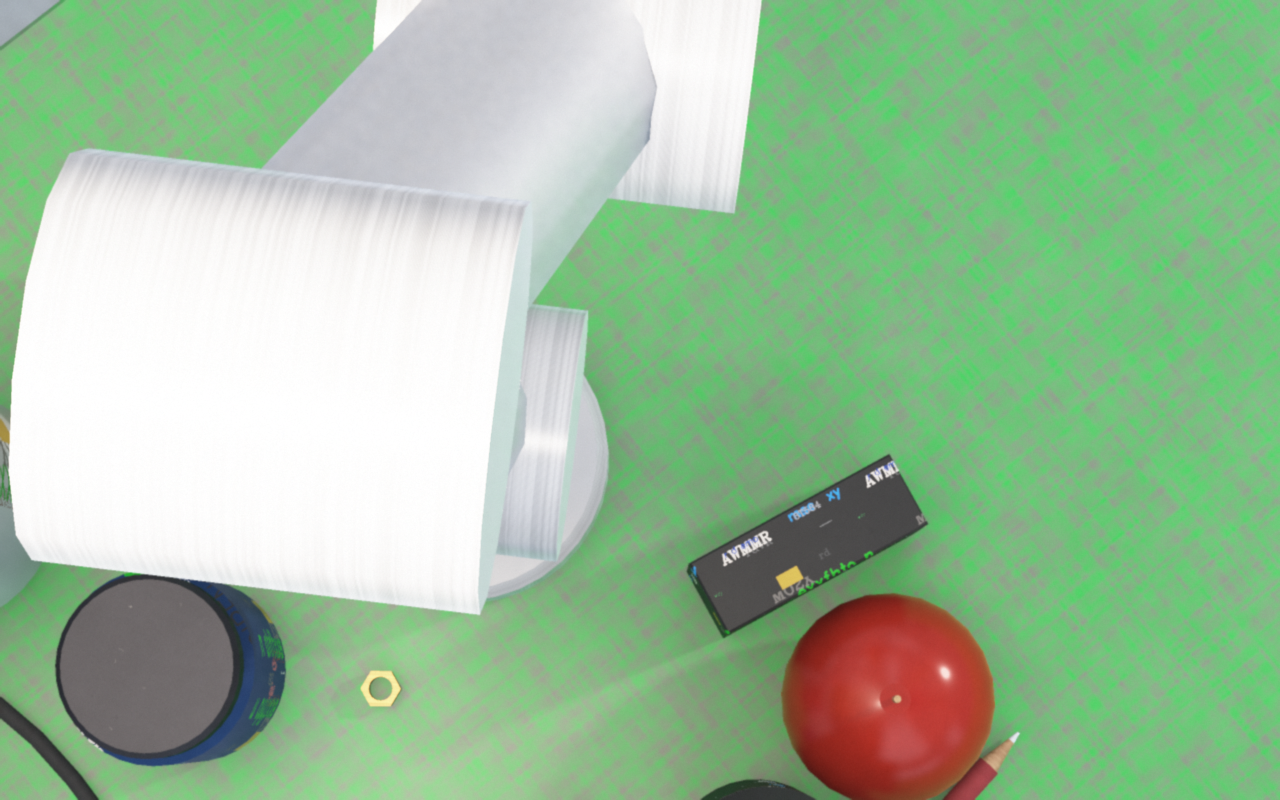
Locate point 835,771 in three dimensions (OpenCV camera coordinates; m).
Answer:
(0.069, 0.131, 1.101)

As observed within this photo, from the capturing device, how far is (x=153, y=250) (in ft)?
1.877

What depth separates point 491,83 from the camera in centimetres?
65.9

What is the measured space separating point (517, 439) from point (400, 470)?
0.343 m

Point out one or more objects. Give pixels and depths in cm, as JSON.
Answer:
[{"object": "box", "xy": [806, 546], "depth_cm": 109.7}, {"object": "jar", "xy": [169, 669], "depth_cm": 104.3}]

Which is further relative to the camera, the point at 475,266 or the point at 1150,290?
the point at 1150,290

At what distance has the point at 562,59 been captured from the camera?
2.233ft

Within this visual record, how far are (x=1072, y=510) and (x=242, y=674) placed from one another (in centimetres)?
32.1

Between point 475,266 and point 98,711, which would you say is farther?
point 98,711

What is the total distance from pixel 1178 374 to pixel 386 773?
33.1 cm

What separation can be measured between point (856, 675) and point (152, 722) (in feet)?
0.801

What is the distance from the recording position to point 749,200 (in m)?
1.177

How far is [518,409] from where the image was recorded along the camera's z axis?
2.982 feet

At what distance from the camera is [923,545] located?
1164 millimetres

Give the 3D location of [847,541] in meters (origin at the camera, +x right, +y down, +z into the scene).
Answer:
(0.073, 0.050, 1.097)

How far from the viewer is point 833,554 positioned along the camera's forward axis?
109.7 centimetres

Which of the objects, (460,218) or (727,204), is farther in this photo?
(727,204)

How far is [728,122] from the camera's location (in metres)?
0.719
